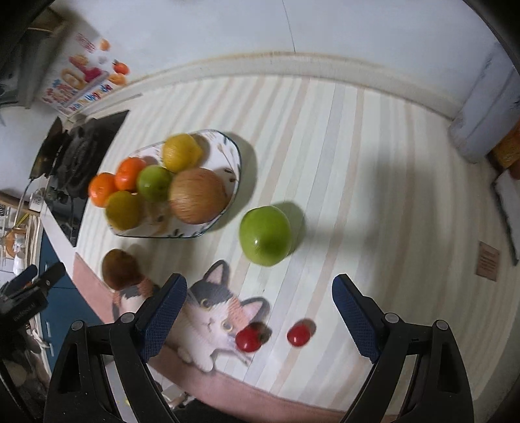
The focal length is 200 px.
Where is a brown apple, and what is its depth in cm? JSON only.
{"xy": [198, 196], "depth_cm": 20.4}
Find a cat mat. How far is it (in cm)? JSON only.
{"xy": [211, 312], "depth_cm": 23.8}
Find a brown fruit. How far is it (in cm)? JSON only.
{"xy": [121, 268], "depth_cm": 25.3}
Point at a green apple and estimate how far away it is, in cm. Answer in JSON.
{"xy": [153, 183], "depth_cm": 24.5}
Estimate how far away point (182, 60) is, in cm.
30.5
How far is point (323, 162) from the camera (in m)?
0.242
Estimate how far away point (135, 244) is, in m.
0.297
